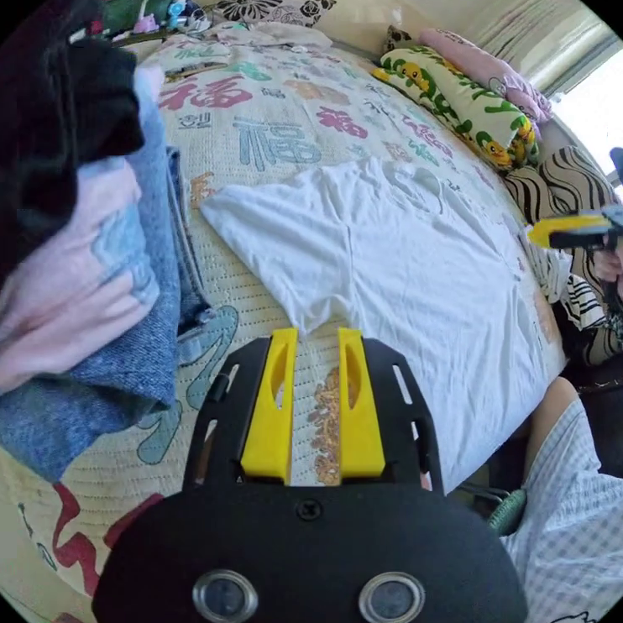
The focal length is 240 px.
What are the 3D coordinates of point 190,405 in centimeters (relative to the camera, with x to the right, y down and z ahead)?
(-15.7, 11.8, 26.5)

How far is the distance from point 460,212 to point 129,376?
838 mm

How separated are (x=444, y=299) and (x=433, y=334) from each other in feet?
0.312

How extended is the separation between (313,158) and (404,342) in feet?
1.489

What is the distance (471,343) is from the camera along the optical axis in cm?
45.3

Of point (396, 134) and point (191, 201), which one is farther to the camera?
point (396, 134)

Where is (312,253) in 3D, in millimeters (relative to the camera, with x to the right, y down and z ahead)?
(2, -95, 381)

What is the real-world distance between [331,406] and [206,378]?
176mm

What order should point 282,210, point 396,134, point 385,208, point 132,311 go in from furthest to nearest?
point 396,134 → point 385,208 → point 282,210 → point 132,311

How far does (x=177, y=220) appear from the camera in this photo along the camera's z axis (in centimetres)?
19.3

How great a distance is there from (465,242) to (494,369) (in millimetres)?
352

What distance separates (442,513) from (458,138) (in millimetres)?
1887

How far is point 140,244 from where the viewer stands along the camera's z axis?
124 mm

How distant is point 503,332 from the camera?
1.674ft

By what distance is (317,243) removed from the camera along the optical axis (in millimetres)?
380

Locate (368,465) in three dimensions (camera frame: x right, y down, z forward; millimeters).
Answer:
(16, 45, 59)

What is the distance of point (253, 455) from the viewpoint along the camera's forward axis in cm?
6.2

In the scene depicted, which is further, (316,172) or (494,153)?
(494,153)

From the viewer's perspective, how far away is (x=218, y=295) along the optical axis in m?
0.325

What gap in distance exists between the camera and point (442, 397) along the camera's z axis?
0.385 m

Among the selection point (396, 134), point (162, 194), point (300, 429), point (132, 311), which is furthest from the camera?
point (396, 134)

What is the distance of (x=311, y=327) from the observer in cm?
34.8

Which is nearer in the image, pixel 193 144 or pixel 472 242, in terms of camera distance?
pixel 193 144
